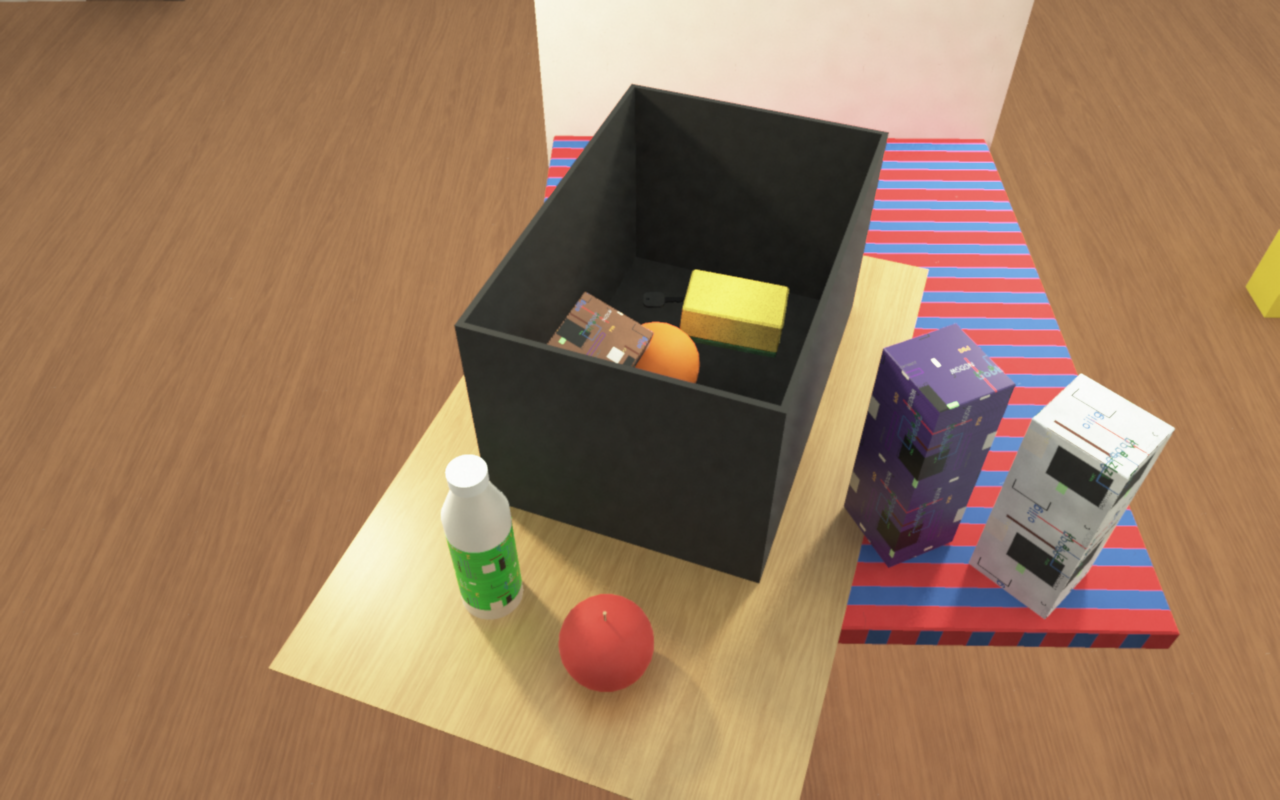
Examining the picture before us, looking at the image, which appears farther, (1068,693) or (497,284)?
(1068,693)

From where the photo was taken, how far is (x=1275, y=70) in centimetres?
287.5

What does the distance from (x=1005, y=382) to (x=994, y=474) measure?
22.9cm

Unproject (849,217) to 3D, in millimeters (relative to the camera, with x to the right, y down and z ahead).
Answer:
(214, -186, 997)

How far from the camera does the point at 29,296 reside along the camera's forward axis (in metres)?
2.215

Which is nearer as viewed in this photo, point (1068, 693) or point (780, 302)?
point (780, 302)

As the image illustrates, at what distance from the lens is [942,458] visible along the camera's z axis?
0.753 m

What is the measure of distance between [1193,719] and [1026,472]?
106.1 cm

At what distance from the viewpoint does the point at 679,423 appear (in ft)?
2.394

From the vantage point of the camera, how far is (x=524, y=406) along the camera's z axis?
0.784 metres

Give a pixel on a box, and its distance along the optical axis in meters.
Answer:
[924,441], 0.734 meters

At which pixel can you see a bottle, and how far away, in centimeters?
(481,540), 73.6 centimeters

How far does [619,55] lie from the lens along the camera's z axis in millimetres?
1235

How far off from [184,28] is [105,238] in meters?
1.073

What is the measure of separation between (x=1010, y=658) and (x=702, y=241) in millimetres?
953

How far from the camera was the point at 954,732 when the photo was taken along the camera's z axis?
1.513 metres

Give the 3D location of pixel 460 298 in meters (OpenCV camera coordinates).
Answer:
(-0.405, -0.229, 2.204)

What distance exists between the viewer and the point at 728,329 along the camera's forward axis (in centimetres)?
89.5

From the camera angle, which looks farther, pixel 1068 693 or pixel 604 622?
pixel 1068 693
